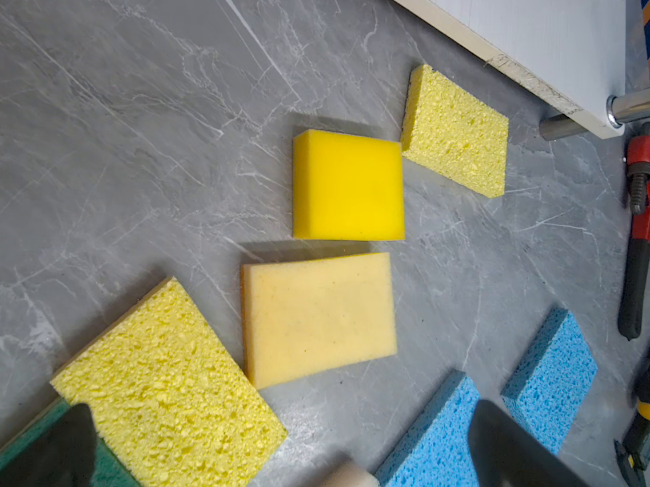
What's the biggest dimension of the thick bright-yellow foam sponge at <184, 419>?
119 millimeters
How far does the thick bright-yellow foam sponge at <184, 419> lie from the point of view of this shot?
214 millimeters
